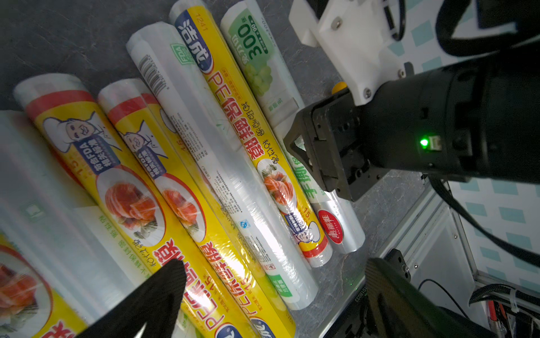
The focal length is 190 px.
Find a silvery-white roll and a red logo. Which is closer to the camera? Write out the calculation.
Silvery-white roll: at (158, 51), depth ≈ 15.8 cm
Red logo: at (329, 221), depth ≈ 23.9 cm
Depths: 15.8 < 23.9
Closer to the camera: silvery-white roll
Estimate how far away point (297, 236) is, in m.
0.226
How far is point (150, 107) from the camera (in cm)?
16.3
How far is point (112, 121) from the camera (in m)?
0.158
